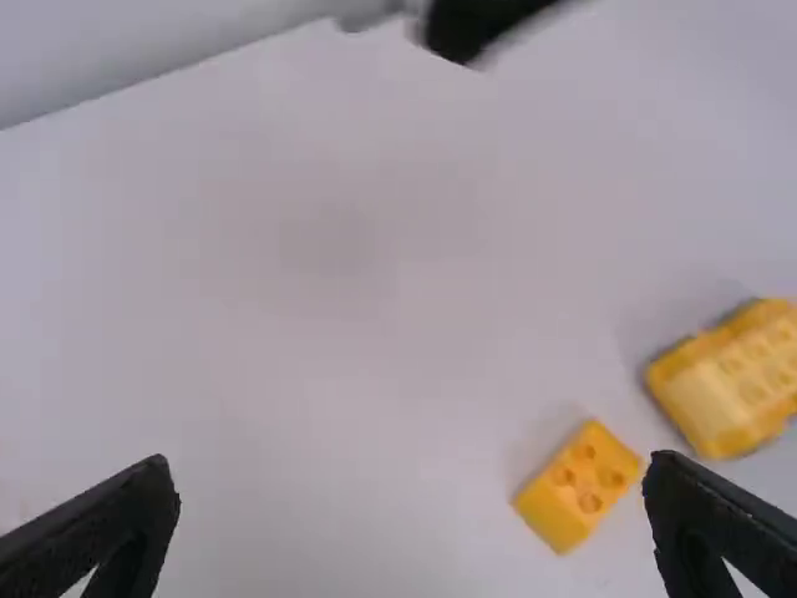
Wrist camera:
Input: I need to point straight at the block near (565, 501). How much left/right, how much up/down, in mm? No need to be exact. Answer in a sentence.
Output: Aiming the tool tip at the block near (565, 501) without moving forward requires 71mm to the right and 106mm down.
